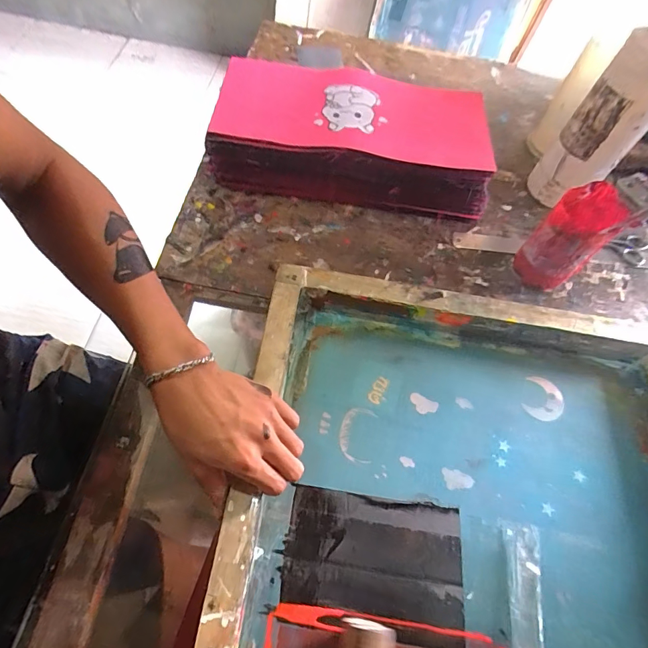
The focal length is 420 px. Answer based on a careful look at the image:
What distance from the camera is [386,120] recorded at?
55.3 centimetres

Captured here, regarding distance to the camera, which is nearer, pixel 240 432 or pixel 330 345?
pixel 240 432

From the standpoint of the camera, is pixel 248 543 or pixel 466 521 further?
pixel 466 521

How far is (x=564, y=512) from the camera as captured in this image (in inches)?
16.25

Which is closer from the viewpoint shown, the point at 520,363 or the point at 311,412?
the point at 311,412

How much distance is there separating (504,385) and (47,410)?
48.1cm

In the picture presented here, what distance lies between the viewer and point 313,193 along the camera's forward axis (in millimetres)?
568

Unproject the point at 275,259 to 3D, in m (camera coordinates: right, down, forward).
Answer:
(-0.062, -0.080, 0.523)

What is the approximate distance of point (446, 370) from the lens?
18.62 inches

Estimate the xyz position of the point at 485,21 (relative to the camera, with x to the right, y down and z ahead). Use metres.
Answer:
(0.451, -0.850, 1.252)

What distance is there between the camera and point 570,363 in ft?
1.625

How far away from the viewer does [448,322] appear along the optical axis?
1.585 ft

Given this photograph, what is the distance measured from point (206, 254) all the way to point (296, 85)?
256 mm

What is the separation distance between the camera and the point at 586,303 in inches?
21.72

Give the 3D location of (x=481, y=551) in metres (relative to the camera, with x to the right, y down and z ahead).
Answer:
(0.142, 0.208, 0.385)

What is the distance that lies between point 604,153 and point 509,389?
311 mm

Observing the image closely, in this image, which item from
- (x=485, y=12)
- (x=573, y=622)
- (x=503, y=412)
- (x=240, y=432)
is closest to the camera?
(x=240, y=432)

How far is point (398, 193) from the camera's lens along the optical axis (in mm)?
553

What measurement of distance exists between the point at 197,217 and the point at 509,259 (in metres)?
0.408

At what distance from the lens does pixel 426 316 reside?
478 mm

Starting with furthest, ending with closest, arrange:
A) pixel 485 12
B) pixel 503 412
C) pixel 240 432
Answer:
1. pixel 485 12
2. pixel 503 412
3. pixel 240 432

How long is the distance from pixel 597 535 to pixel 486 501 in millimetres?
104

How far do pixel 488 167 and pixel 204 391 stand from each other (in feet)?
1.397
